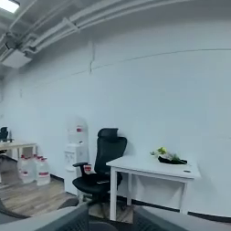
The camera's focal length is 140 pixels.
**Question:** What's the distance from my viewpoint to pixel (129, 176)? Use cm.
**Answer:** 212.1 centimetres

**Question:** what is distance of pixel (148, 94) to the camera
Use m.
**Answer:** 2.166 metres

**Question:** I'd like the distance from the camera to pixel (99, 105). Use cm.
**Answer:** 256.8 centimetres

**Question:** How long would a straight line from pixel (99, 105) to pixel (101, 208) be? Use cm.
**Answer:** 179.6 centimetres

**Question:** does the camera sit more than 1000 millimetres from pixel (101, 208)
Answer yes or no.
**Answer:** Yes

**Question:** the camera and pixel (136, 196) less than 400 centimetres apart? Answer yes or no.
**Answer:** Yes

